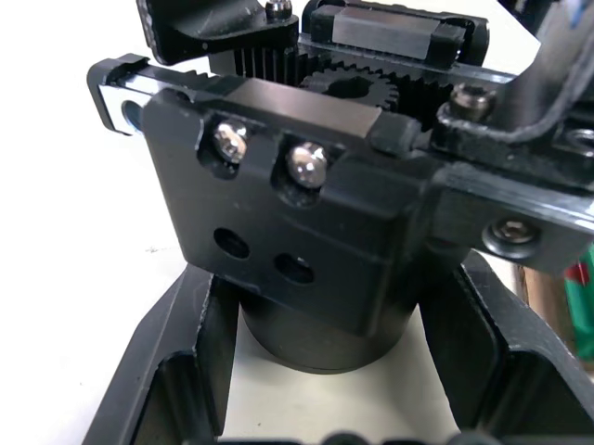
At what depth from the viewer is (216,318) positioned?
6.7 cm

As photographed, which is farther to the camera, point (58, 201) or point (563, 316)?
point (58, 201)

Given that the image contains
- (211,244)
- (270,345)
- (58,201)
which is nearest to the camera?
(211,244)

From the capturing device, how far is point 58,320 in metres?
0.094

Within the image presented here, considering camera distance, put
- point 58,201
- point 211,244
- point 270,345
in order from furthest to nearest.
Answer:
point 58,201, point 270,345, point 211,244

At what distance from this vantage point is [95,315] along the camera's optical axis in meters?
0.095

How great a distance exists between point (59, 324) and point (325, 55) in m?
0.091

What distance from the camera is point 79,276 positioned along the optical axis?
0.103m

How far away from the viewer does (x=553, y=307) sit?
100 millimetres

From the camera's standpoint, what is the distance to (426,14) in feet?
0.213

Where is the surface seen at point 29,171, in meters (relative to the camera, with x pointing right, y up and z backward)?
(-0.098, 0.018, -0.133)

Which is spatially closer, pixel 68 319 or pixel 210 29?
pixel 210 29

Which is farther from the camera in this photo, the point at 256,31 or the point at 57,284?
the point at 57,284

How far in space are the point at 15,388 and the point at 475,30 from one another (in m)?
0.122

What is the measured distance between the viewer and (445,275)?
0.218ft

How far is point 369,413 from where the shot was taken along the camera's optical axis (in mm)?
83

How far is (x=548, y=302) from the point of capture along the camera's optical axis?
10.1cm

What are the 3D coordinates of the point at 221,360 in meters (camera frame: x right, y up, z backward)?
(-0.014, -0.027, -0.069)

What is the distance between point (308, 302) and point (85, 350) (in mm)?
67

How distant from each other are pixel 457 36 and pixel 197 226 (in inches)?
2.05

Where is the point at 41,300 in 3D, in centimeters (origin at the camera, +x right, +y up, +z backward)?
(-6.9, -2.2, -9.8)
